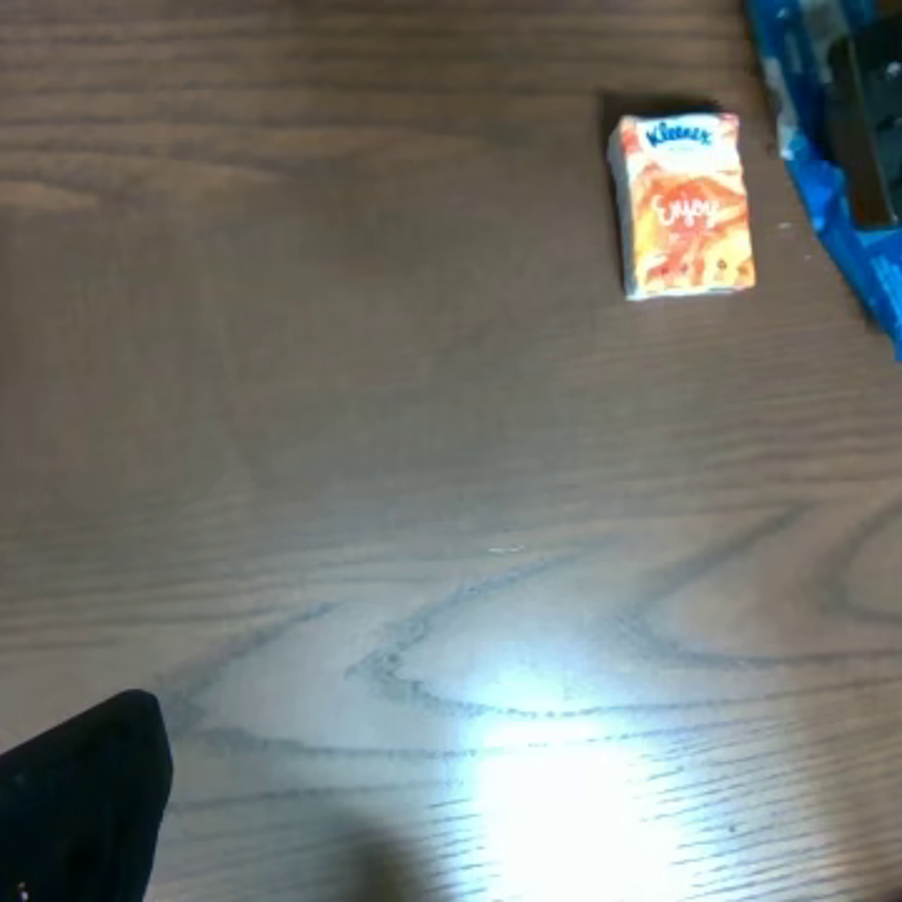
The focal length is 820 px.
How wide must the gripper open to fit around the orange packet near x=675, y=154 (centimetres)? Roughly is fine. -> 5 cm
